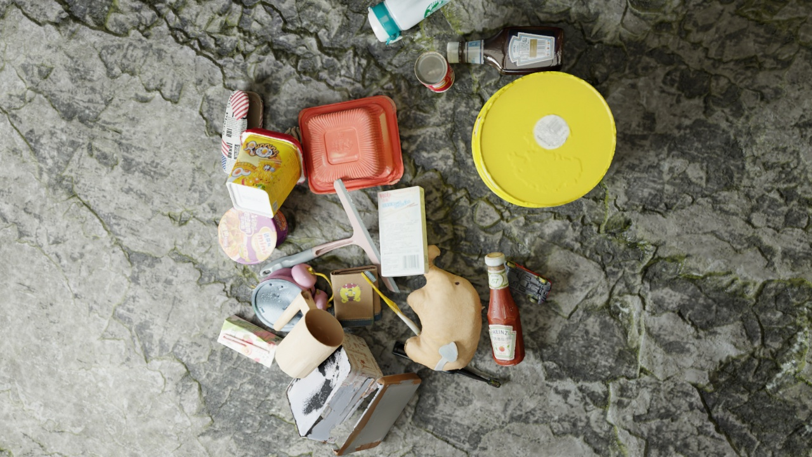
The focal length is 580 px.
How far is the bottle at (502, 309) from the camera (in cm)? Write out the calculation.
Endpoints: (494, 252), (511, 366)
Real size ≈ 20.4 cm
Size in pixels = √((511 − 494)² + (366 − 252)²) = 115 px
Depth = focal length × real size ÷ size in pixels = 580 × 20.4 ÷ 115 = 102.9 cm
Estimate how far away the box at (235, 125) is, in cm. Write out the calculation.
Endpoints: (242, 90), (229, 174)
Real size ≈ 15.7 cm
Size in pixels = √((242 − 229)² + (174 − 90)²) = 85 px
Depth = focal length × real size ÷ size in pixels = 580 × 15.7 ÷ 85 = 107.1 cm
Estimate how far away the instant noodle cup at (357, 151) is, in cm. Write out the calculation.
Endpoints: (303, 153), (400, 139)
Real size ≈ 17.5 cm
Size in pixels = √((400 − 303)² + (153 − 139)²) = 98 px
Depth = focal length × real size ÷ size in pixels = 580 × 17.5 ÷ 98 = 103.6 cm
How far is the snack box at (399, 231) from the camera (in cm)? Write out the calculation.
Endpoints: (399, 188), (404, 276)
Real size ≈ 15.9 cm
Size in pixels = √((404 − 399)² + (276 − 188)²) = 88 px
Depth = focal length × real size ÷ size in pixels = 580 × 15.9 ÷ 88 = 104.8 cm
